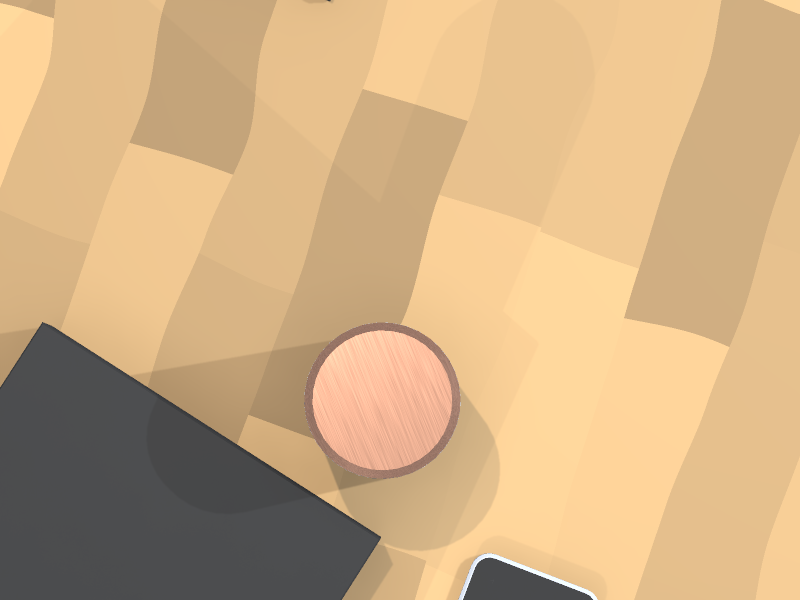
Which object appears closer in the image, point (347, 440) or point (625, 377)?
point (347, 440)

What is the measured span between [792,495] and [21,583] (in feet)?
1.285

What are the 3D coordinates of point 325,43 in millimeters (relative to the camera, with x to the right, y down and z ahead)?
(-38, -132, 1469)

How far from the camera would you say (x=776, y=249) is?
4.799 ft

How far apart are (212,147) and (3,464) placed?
19.5 centimetres

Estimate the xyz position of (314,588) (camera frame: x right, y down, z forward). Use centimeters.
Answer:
(-4.2, 14.3, 141.3)

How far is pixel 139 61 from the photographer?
146.8cm

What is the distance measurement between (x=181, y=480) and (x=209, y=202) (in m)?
0.148

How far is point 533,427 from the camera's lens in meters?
1.458

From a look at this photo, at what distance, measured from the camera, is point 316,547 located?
1414 millimetres

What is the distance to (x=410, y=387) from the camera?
1349mm

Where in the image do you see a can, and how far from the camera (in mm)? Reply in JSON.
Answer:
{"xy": [382, 400], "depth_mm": 1348}

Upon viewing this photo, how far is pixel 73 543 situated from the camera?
1415 millimetres

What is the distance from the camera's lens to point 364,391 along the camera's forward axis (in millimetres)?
1349

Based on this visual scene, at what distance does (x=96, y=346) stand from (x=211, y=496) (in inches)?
4.16

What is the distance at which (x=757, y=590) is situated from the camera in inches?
57.20
